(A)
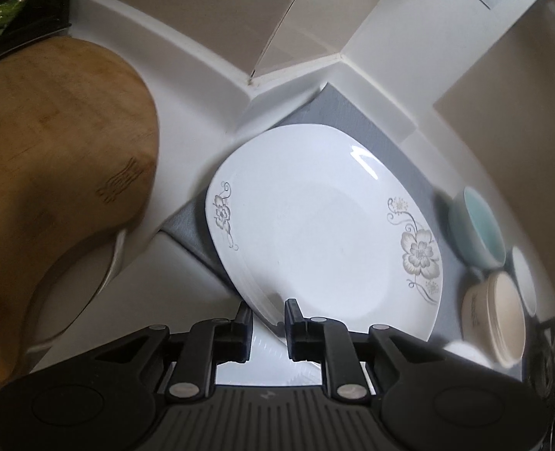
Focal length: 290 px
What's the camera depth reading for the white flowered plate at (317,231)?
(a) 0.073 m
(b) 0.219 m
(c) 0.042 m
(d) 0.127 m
b
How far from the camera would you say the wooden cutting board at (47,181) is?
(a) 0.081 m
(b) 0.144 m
b
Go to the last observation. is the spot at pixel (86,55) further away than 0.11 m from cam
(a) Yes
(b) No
a
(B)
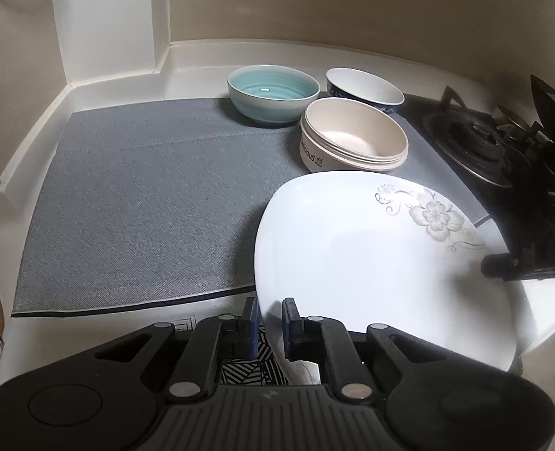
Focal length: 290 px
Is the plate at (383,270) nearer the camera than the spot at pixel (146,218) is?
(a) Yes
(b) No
a
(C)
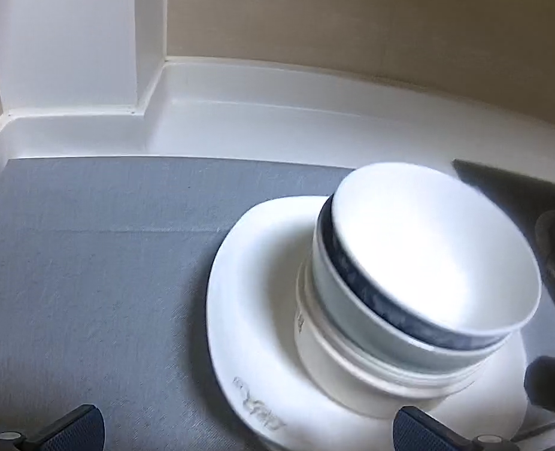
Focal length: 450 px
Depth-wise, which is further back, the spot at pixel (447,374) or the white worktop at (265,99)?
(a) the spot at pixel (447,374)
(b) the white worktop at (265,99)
b
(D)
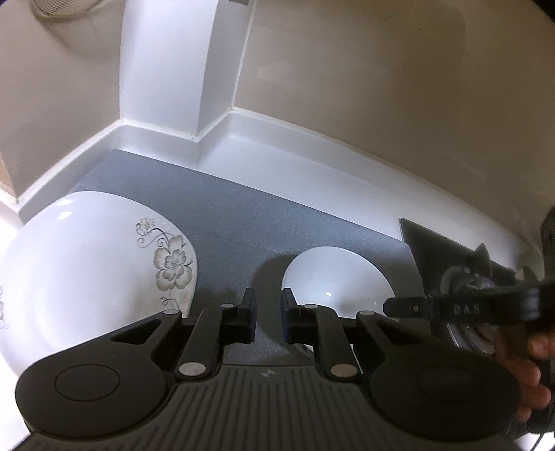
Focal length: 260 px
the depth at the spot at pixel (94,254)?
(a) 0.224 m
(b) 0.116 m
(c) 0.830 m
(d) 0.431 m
a
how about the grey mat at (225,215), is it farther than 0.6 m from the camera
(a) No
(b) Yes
a
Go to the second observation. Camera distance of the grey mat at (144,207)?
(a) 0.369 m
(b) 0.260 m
b
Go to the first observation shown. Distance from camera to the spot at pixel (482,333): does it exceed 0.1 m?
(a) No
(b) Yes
b
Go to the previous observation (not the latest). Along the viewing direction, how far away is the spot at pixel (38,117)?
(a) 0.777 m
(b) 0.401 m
b
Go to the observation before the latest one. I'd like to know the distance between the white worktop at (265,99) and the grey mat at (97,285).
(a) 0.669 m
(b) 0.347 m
b
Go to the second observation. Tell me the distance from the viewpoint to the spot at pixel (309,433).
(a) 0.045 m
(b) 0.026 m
a
